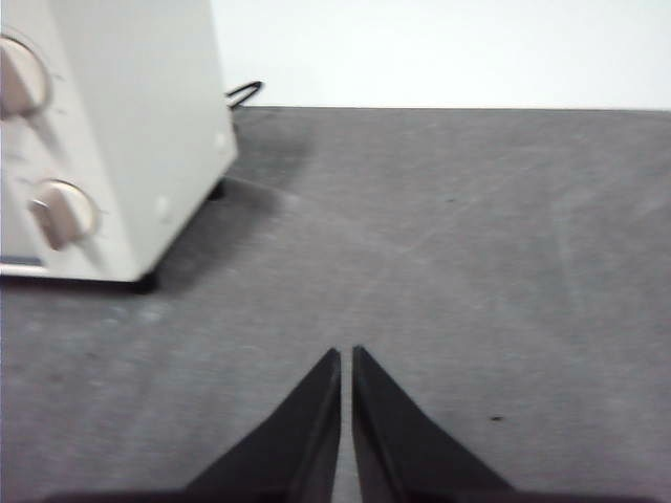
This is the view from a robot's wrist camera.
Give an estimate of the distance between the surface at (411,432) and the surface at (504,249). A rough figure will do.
31 cm.
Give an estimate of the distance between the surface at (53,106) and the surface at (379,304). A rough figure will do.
22 cm.
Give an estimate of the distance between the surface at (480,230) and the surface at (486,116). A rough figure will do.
30 cm.
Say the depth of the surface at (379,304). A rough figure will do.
32 cm.
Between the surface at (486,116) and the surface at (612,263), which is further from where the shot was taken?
The surface at (486,116).
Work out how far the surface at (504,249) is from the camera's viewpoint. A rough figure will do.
37 cm.
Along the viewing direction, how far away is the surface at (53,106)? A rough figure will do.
24 cm.
